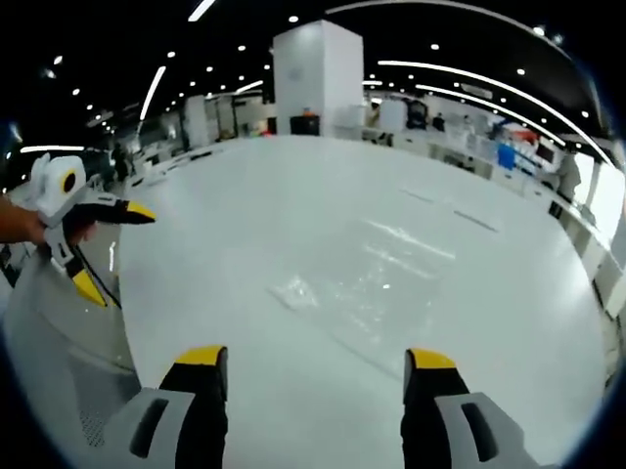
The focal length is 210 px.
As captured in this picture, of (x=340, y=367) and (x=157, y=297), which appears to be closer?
(x=340, y=367)

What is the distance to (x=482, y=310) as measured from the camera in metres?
0.203

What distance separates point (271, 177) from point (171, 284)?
49.1cm

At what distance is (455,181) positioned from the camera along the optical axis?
707 millimetres

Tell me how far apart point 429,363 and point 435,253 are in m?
0.282

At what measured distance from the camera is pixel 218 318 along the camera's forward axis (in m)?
0.213

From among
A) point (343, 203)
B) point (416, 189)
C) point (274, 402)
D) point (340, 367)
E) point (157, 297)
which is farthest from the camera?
point (416, 189)

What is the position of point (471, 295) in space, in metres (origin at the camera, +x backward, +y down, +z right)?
(-0.228, 0.074, 0.227)

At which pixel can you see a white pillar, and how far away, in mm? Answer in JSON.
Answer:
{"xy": [315, 78], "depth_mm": 1549}

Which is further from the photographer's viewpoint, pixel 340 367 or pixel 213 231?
pixel 213 231

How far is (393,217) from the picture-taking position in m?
0.411

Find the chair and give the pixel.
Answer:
[59,362]

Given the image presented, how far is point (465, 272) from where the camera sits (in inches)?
10.51

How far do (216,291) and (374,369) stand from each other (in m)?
0.211

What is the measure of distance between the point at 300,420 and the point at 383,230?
1.089ft

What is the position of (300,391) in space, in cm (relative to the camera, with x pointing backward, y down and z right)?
(-15.0, 13.1, -1.2)

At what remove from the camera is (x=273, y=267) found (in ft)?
0.947

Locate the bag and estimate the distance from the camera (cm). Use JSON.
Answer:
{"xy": [377, 278], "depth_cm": 26.7}

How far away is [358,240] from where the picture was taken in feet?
1.120

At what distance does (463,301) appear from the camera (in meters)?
0.222
